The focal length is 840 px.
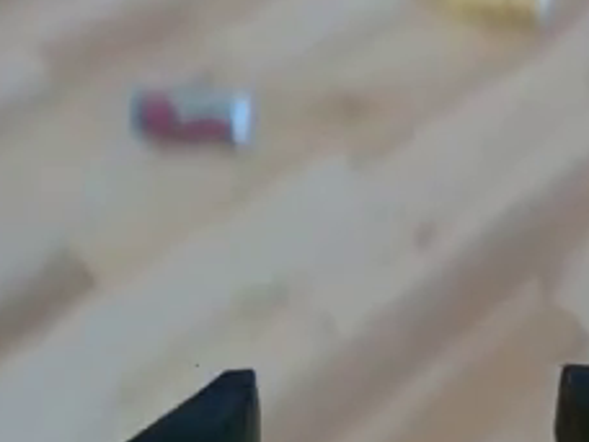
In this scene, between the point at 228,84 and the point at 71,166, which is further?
the point at 228,84

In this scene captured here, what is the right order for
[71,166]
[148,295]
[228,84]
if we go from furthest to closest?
[228,84], [71,166], [148,295]

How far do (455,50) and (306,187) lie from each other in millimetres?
146

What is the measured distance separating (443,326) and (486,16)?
0.752ft

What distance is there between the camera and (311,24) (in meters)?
0.526

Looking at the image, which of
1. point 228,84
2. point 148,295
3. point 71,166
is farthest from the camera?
point 228,84

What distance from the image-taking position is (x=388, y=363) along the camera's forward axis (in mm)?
408

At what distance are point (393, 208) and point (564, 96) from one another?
14.4 cm

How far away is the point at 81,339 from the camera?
0.400m

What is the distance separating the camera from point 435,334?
418mm

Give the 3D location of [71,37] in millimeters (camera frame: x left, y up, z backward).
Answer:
(130, 107, -502)

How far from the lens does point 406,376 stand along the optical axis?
40.4 centimetres

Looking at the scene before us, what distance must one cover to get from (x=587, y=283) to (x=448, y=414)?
0.372ft

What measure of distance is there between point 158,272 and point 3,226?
0.082m

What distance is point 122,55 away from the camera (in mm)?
498

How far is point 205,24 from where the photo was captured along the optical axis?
1.697ft

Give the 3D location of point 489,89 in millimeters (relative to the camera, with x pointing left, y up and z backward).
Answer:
(-120, 80, -512)

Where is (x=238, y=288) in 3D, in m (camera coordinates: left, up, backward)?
(0.027, -0.034, -0.423)

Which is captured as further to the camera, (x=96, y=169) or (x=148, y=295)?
(x=96, y=169)

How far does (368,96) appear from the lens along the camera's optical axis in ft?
1.637

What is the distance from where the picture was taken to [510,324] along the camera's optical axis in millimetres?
425

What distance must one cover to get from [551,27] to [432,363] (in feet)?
0.854
